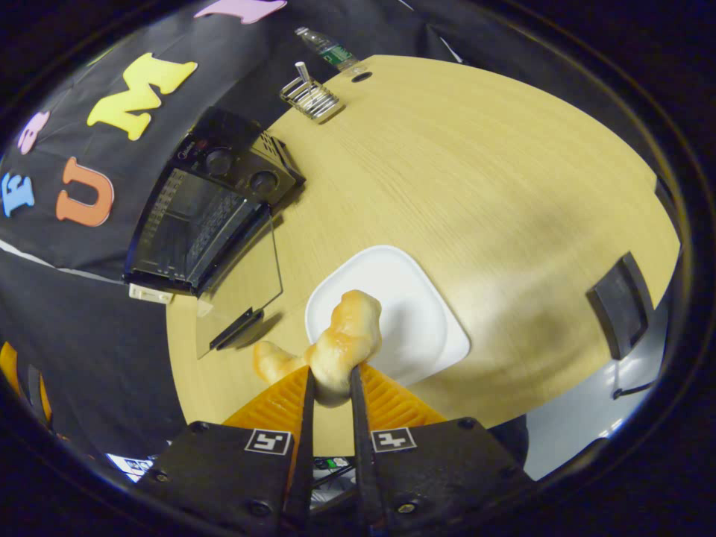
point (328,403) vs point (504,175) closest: Point (328,403)
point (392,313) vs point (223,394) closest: Point (392,313)
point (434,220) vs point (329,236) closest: Point (434,220)
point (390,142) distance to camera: 26.9 cm
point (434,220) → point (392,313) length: 10.4 cm
